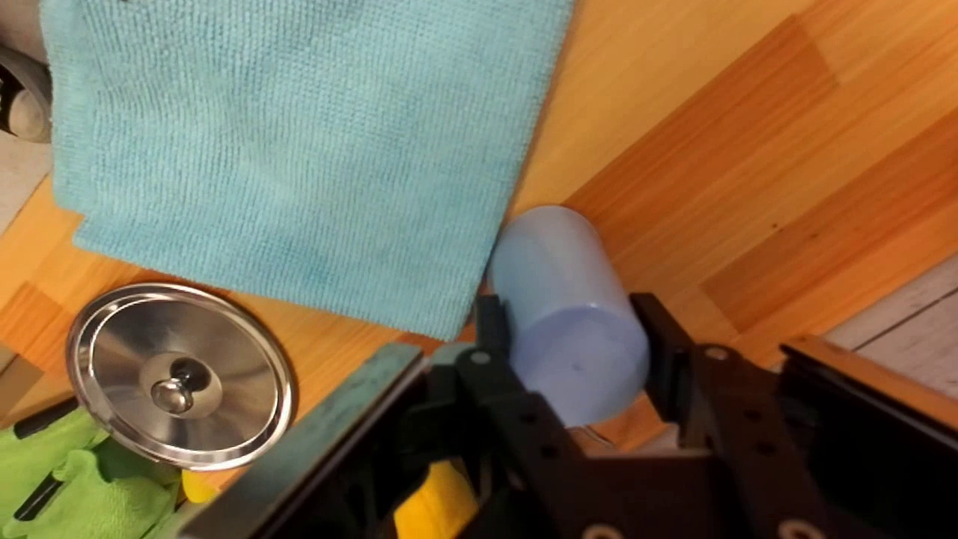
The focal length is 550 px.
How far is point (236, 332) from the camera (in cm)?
23.0
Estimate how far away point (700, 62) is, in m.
0.177
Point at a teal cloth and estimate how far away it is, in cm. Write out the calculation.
Pixel: (294, 133)
Edge pixels: (55, 169), (519, 169)
Apparent span = 519 − 55 = 464 px
True span ≈ 16.5 cm
Depth = focal length × true span ÷ apparent span = 550 × 16.5 ÷ 464 = 19.6 cm
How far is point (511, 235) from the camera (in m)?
0.191
